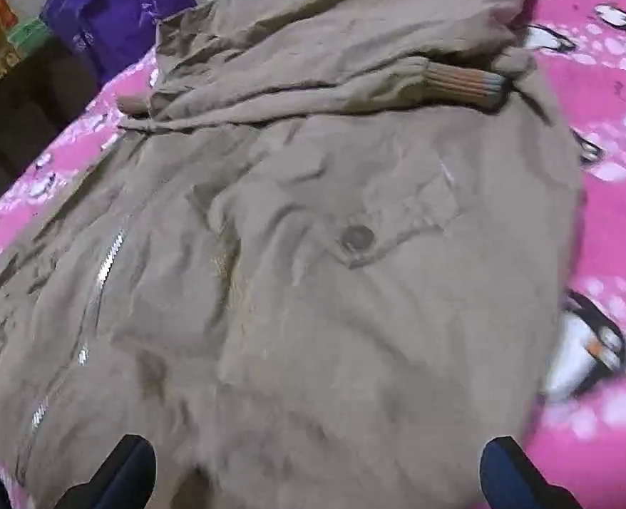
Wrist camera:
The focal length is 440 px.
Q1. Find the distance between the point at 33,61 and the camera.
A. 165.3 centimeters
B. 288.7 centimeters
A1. A. 165.3 centimeters

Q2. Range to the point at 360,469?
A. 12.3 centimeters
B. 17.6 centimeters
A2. A. 12.3 centimeters

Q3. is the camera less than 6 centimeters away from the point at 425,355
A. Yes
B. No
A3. B. No

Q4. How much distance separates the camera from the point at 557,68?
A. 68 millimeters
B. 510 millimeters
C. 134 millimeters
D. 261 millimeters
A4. D. 261 millimeters

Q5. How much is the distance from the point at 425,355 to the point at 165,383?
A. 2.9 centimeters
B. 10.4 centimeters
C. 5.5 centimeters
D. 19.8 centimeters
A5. B. 10.4 centimeters

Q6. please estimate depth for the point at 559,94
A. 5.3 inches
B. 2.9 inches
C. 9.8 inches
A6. C. 9.8 inches

